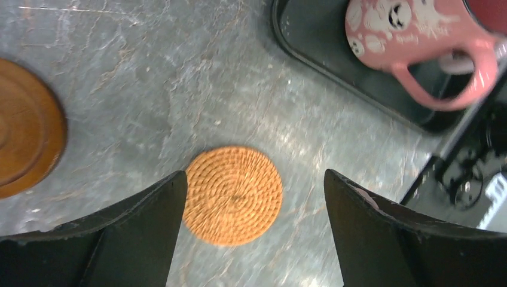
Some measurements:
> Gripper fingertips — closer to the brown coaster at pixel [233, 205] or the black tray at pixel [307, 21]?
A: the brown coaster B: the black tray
A
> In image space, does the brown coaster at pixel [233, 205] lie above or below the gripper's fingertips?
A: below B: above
A
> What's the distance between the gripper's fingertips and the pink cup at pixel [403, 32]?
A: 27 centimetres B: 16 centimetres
B
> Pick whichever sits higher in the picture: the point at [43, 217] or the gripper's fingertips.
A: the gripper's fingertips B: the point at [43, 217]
A
